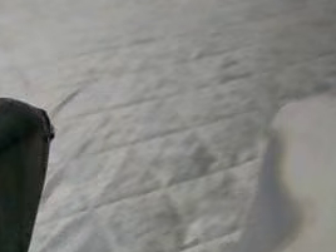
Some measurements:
Which lies at the greater depth: the point at [334, 80] or the point at [32, 210]?
Answer:
The point at [334, 80].
Can you tell how far the point at [322, 246] is from the camera in centimeters?
Answer:
36.5 centimetres.
what depth is the point at [207, 229] at
Give it in centimeters.
Answer:
59.7 centimetres.
Can you measure the point at [322, 246] to the point at [234, 166] in centimeters?
Answer:
32.0 centimetres.
I want to know how far the point at [191, 132] is from the camera. Give it in centimeters.
Answer:
74.4 centimetres.
Now find how far the point at [191, 132] is from the point at [334, 80]. Give it in centimeters.
Answer:
28.1 centimetres.
So how far away from us is the point at [109, 83] in this picture in centimeters?
Answer:
85.1 centimetres.
